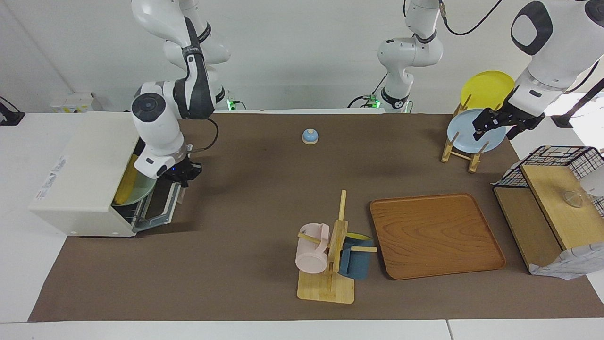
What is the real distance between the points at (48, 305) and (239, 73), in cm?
142.2
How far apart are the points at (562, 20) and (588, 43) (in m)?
0.064
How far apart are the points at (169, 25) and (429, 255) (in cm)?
95.0
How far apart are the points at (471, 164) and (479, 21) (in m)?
0.983
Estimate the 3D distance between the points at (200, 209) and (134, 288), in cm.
28.7
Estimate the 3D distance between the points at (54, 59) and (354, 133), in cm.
176.5
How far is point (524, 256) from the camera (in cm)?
89.4
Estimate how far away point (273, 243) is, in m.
0.907
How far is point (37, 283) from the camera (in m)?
0.825
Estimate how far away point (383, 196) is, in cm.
100.8
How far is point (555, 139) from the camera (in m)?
1.205
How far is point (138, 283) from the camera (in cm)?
83.3
